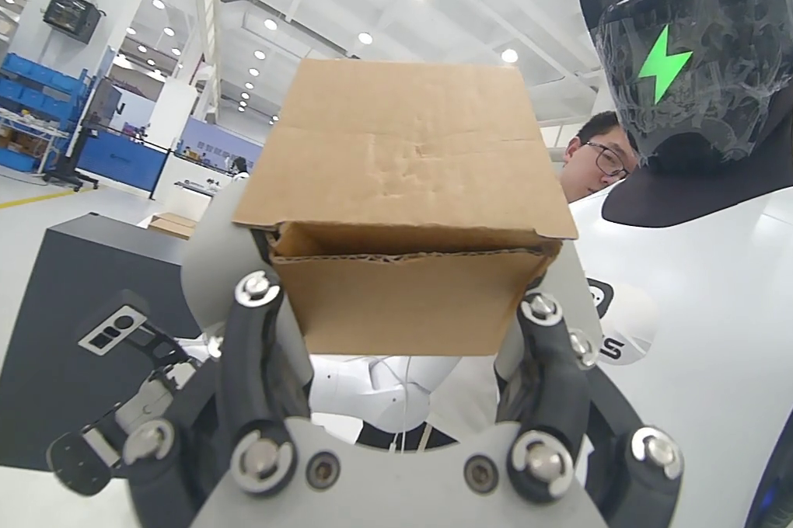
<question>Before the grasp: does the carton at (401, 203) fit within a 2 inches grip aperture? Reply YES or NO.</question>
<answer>NO.</answer>
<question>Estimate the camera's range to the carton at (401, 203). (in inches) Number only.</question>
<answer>3.8</answer>
